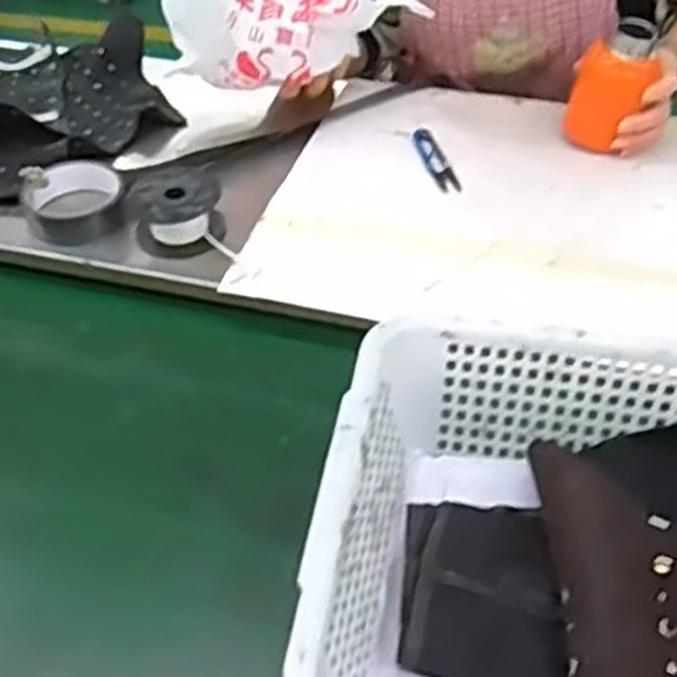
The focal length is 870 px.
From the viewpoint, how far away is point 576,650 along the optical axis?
0.483 m

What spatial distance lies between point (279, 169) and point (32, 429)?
37.2 centimetres

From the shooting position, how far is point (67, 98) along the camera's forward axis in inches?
38.25

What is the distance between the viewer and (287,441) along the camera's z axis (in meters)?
0.663

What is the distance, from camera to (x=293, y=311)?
745 millimetres

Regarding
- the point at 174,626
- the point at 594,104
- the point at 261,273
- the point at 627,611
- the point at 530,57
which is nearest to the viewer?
the point at 627,611

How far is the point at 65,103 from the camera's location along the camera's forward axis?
0.966 metres

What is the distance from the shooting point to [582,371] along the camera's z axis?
0.585 meters

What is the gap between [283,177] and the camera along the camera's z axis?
0.862 metres

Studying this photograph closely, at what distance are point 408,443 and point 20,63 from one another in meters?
0.730

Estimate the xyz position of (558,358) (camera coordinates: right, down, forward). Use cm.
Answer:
(14.6, 1.3, 58.3)

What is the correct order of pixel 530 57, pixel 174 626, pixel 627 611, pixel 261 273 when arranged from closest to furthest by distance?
1. pixel 627 611
2. pixel 174 626
3. pixel 261 273
4. pixel 530 57

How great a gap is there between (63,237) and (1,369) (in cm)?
16.1

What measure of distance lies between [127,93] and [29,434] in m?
0.480

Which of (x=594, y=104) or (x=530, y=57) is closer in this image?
(x=594, y=104)

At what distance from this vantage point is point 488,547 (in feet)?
1.926

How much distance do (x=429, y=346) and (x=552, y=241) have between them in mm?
248

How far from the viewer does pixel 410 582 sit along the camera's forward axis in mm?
540

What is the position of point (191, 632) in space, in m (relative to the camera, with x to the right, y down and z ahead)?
(-0.100, 0.199, 0.581)

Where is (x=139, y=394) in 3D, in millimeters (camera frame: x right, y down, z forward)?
(-159, 45, 683)

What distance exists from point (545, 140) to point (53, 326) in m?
0.520

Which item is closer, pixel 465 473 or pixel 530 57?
pixel 465 473
